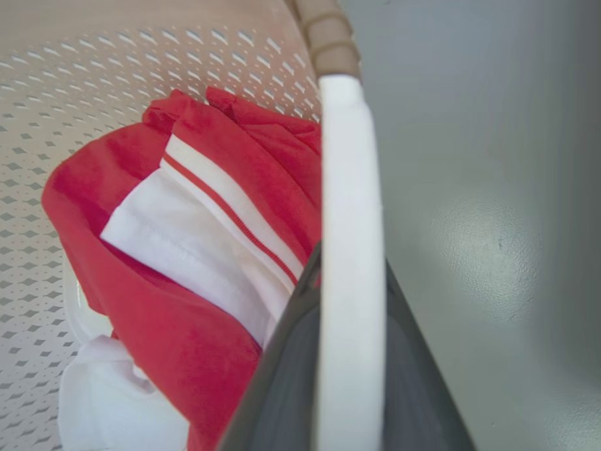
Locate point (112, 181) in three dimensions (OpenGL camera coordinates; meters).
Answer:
(-0.096, 0.022, -0.173)

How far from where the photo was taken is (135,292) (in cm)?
14.9

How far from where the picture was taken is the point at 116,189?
0.171 m

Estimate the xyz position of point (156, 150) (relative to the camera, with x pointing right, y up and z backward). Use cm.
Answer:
(-7.7, 4.0, -18.0)

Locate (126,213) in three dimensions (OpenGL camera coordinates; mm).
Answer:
(-82, 6, -161)

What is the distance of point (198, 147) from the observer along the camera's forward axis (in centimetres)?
16.7

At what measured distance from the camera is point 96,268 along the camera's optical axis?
15.4 centimetres

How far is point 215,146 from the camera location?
16.8 centimetres

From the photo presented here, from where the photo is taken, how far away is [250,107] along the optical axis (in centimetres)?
18.5

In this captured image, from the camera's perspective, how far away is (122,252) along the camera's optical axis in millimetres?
160

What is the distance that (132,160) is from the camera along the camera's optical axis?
18.0cm

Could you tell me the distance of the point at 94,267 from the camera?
15.4cm
